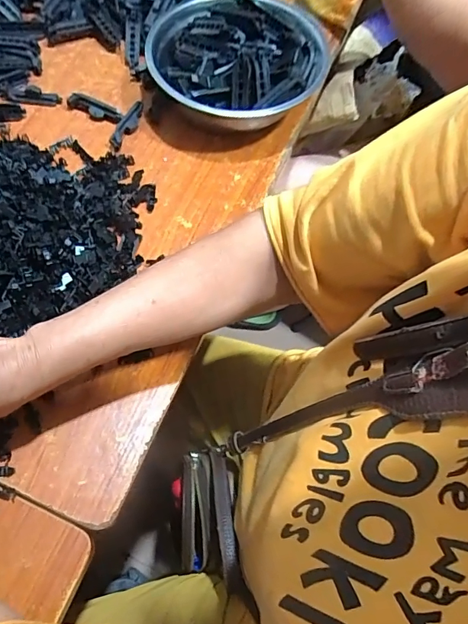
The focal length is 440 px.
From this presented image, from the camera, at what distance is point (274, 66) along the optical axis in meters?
0.62

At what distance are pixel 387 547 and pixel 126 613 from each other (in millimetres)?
346

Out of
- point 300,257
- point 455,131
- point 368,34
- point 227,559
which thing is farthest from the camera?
point 368,34

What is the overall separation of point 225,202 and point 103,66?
0.28 meters

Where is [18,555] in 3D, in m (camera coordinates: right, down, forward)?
(-0.182, 0.208, 0.306)

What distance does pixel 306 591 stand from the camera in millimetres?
225

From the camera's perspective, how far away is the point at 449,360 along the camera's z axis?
25.6 centimetres

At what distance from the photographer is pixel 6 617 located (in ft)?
0.67

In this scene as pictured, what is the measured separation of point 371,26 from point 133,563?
1034mm

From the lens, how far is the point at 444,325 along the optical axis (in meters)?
0.26

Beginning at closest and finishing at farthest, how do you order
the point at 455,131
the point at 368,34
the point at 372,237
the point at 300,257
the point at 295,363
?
the point at 455,131 → the point at 372,237 → the point at 300,257 → the point at 295,363 → the point at 368,34

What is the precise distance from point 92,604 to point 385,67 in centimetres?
86.3

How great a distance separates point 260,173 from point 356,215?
0.946 feet

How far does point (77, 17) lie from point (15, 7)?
0.283 feet

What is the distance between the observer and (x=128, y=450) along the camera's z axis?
36.9 cm

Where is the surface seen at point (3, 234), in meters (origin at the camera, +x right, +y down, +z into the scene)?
(-0.217, -0.066, 0.384)

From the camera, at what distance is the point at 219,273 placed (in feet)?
1.15

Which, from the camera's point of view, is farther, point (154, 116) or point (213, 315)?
point (154, 116)

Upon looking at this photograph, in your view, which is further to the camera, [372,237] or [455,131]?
[372,237]

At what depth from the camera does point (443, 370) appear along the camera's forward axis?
256mm

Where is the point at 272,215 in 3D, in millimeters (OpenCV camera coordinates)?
(20, -65, 365)

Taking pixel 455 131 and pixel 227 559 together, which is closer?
pixel 455 131

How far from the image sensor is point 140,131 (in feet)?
1.89
